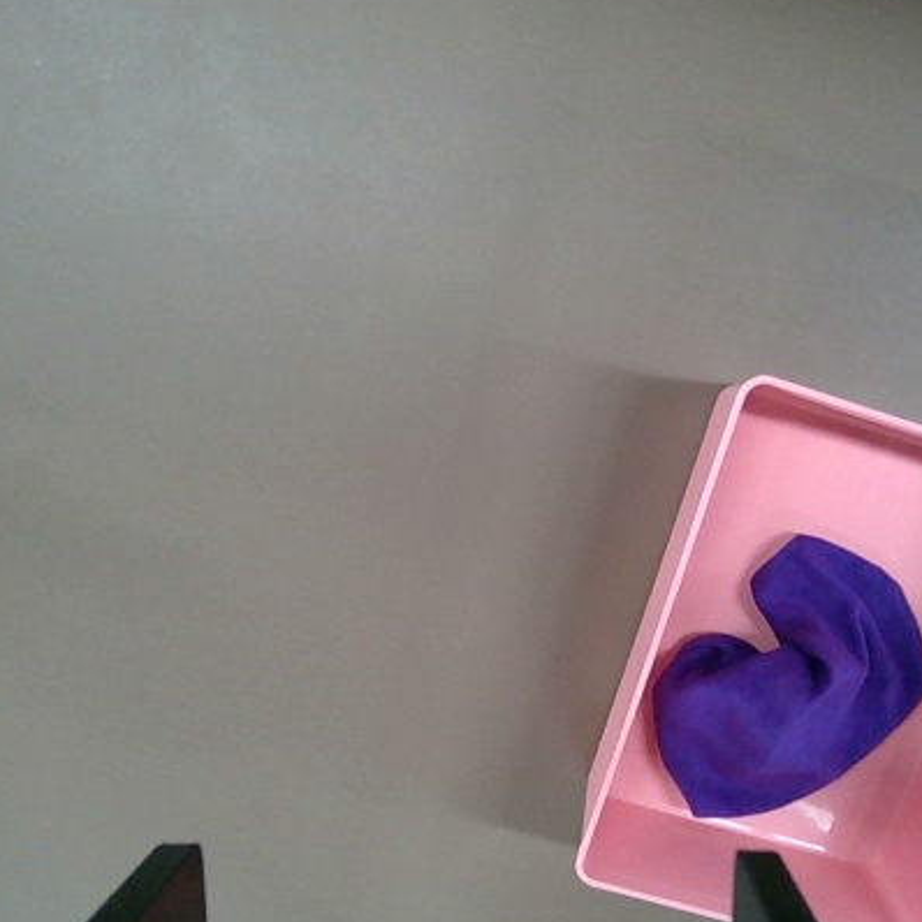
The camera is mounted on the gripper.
Prompt: Which way should the end effector shift to line up with the purple cloth at (x=756, y=726), left or right?
A: right
B: left
Response: A

Prompt: Quick check: fingertips to the purple cloth at (x=756, y=726), along the approach axis, how far?
A: 15.9 inches
B: 7.8 inches
Response: A

